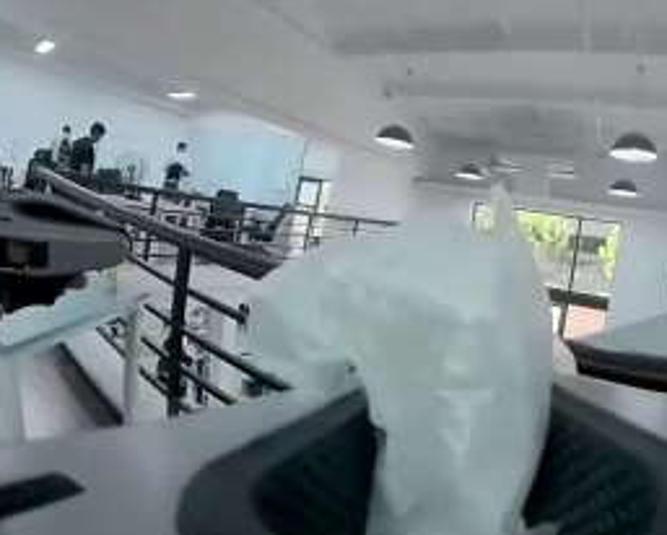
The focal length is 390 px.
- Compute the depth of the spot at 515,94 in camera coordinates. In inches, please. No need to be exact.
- 185 inches.
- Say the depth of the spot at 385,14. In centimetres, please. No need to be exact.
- 413 centimetres.
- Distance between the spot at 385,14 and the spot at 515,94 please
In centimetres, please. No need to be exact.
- 216 centimetres.
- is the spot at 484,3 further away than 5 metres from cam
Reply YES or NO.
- NO.
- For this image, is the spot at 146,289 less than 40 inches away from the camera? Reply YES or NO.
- NO.
